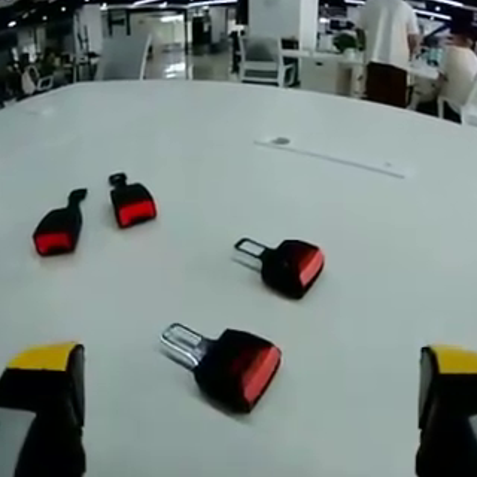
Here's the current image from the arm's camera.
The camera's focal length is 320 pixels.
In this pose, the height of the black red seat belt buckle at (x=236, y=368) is 3 centimeters.
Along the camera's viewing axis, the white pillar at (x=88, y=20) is 523 centimeters out.
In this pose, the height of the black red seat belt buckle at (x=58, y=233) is 3 centimeters.
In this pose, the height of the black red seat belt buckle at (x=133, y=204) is 3 centimeters.
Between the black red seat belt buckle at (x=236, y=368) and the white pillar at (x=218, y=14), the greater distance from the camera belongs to the white pillar.
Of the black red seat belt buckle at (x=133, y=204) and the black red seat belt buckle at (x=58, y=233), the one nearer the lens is the black red seat belt buckle at (x=58, y=233).
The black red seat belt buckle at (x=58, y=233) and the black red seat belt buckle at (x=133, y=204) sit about 10 centimeters from each other.
